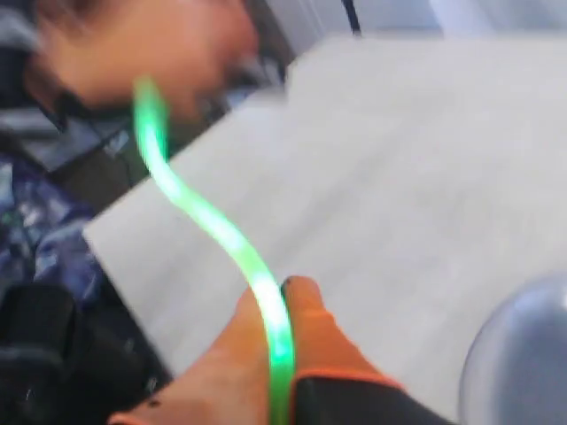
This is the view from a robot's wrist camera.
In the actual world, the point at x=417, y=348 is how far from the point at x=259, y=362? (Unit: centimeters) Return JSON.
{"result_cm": 34.1}

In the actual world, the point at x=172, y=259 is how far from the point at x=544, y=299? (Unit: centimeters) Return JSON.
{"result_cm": 48.1}

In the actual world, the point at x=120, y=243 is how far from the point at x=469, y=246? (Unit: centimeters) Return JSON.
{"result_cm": 57.4}

